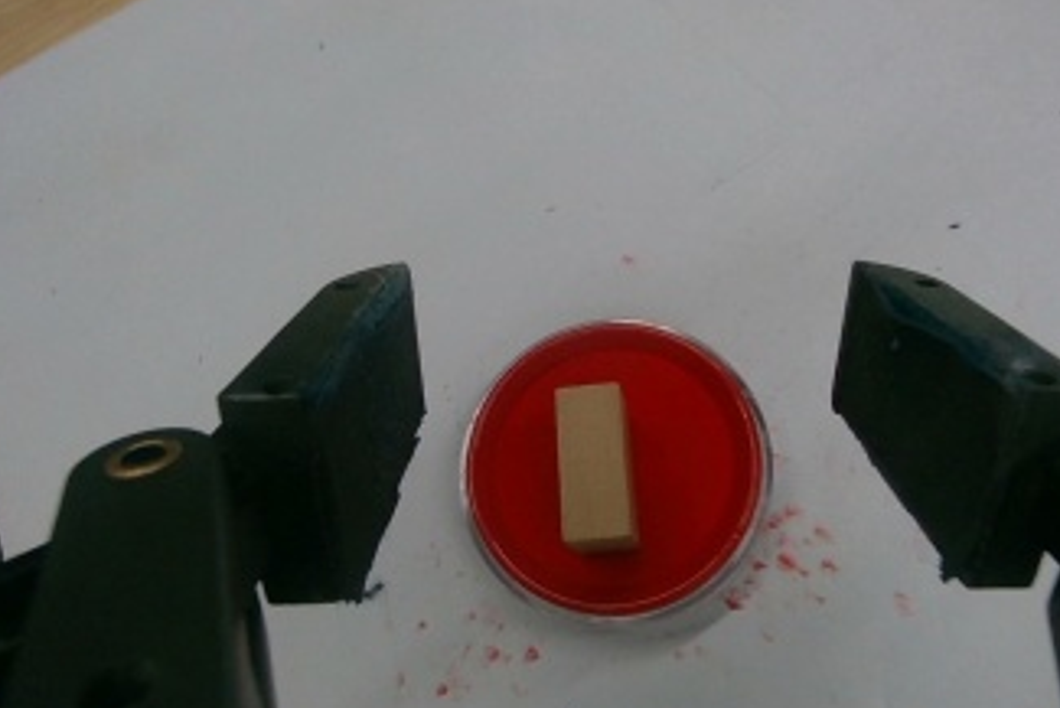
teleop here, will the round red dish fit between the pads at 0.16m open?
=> Yes.
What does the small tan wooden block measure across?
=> 0.017m.
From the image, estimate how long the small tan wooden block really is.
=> 0.040m.
